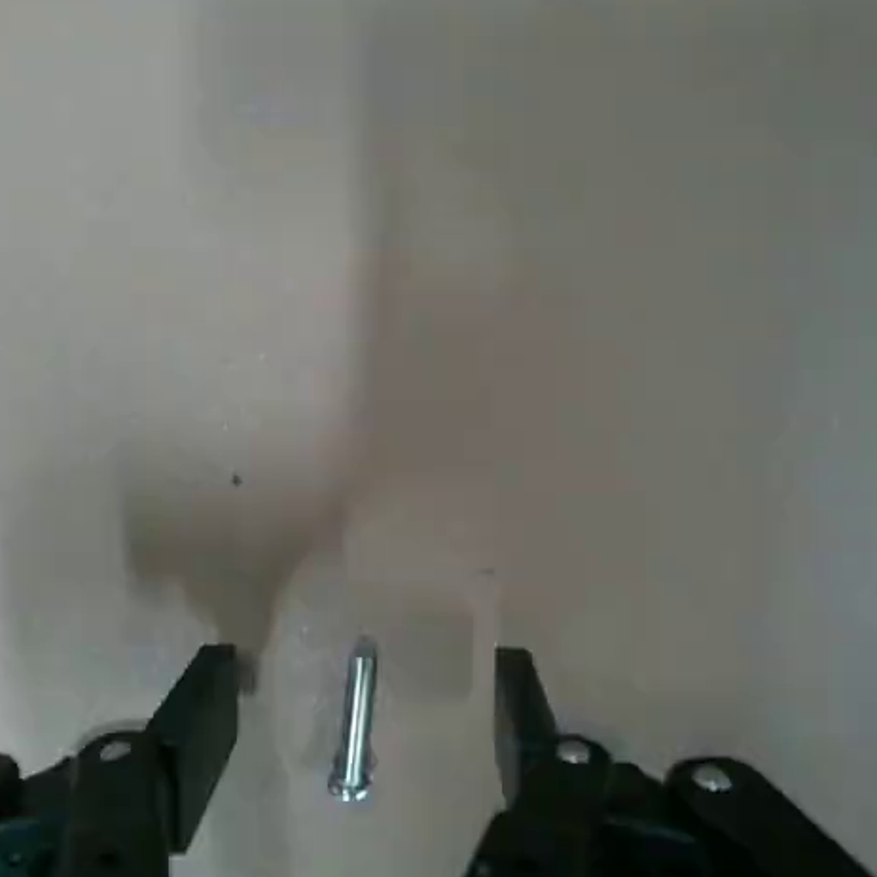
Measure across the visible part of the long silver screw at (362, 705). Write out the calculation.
Physical span ≈ 3.7 cm
Endpoints: (347, 799), (373, 642)
Span in pixels = sqrt((373 - 347)^2 + (799 - 642)^2) = 159 px
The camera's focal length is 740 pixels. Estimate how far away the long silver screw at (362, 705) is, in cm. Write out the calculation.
Distance from the camera = focal length * physical span / span in pixels = 740 * 3.7 / 159 = 17.2 cm
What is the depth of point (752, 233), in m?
0.148
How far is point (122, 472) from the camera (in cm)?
15.6
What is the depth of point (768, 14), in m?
0.140
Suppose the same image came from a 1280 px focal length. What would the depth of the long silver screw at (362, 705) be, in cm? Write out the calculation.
Distance from the camera = focal length * physical span / span in pixels = 1280 * 3.7 / 159 = 29.8 cm
